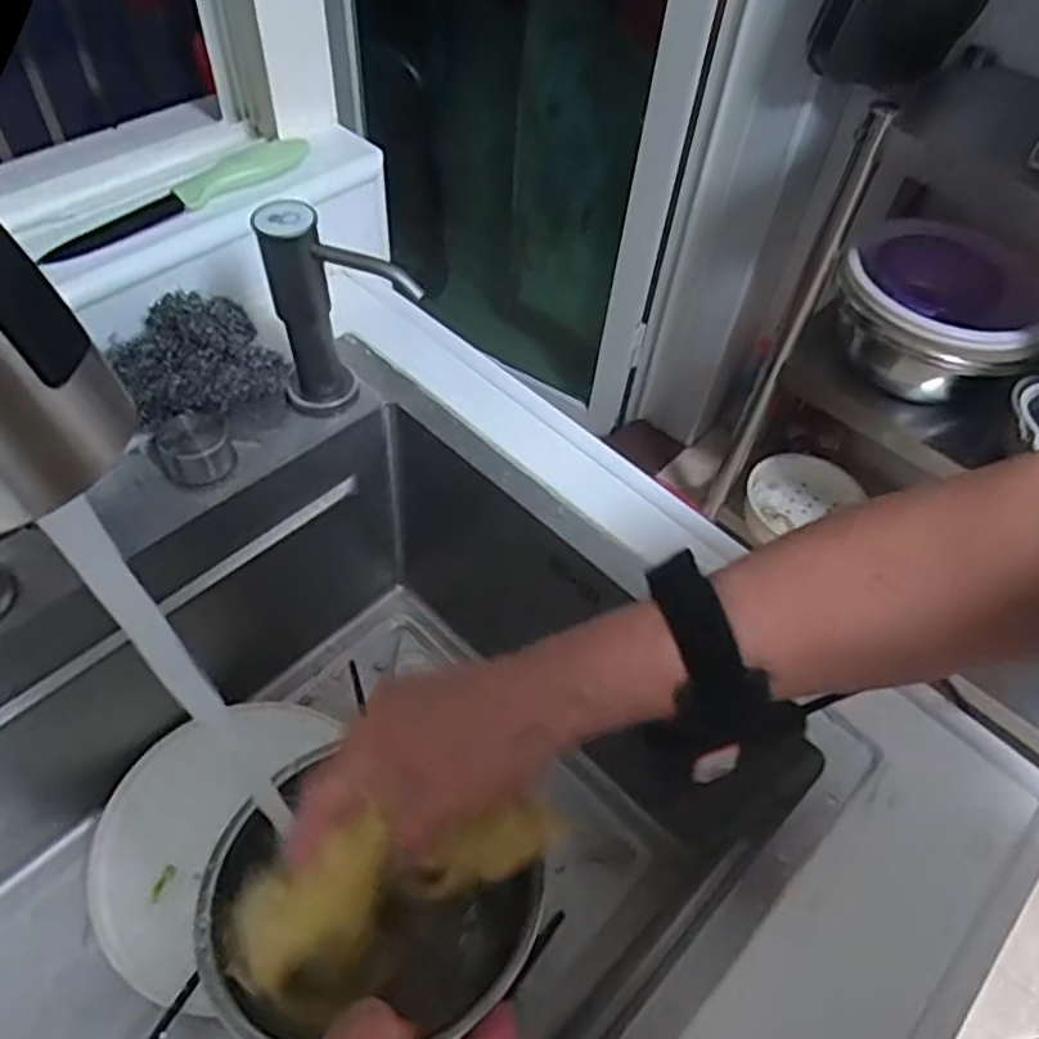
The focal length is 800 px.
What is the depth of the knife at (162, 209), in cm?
54.6
